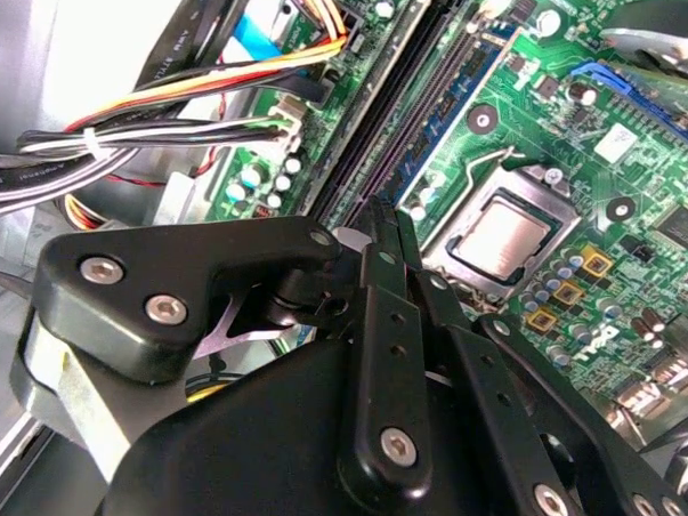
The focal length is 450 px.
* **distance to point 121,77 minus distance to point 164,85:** 2.5 in
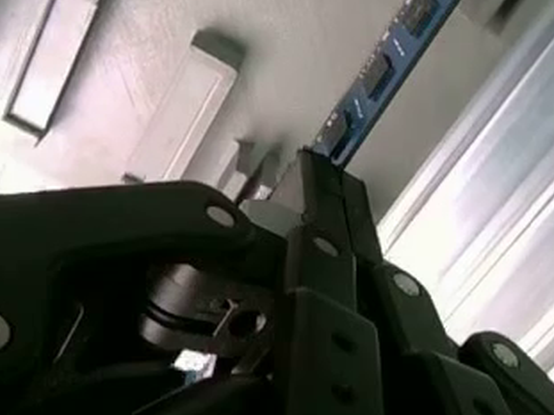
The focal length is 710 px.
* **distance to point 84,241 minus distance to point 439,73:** -5.6 in
